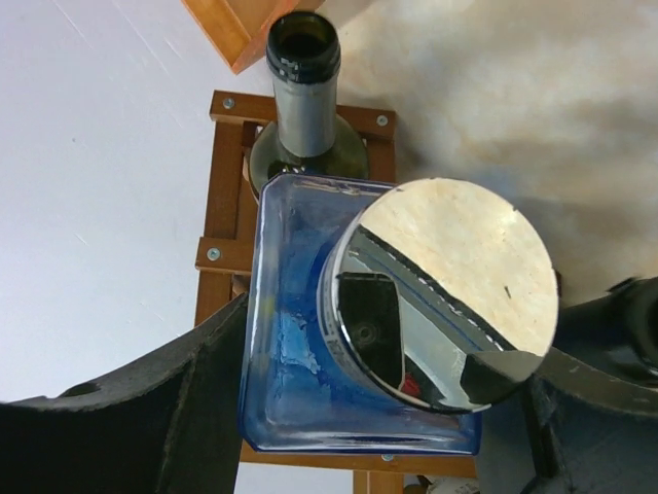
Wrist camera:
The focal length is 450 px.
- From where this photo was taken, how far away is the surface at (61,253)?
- Estimated at 0.403 metres.
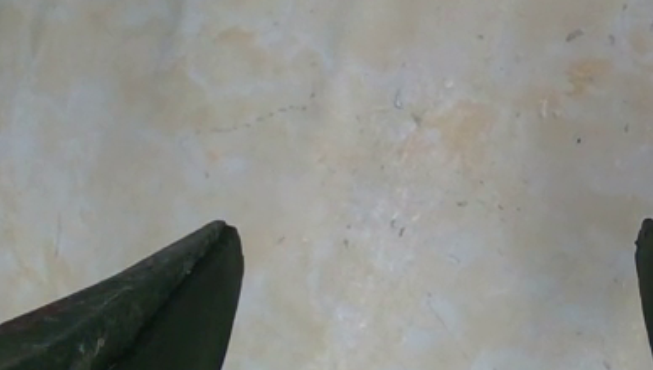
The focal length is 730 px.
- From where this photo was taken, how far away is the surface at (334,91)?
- Estimated at 0.294 metres.
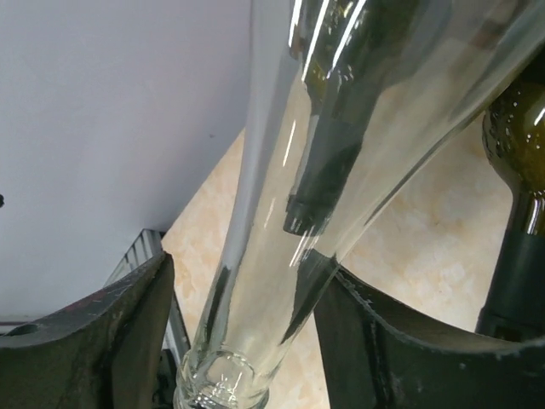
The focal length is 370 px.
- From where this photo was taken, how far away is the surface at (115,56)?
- Estimated at 0.402 metres.
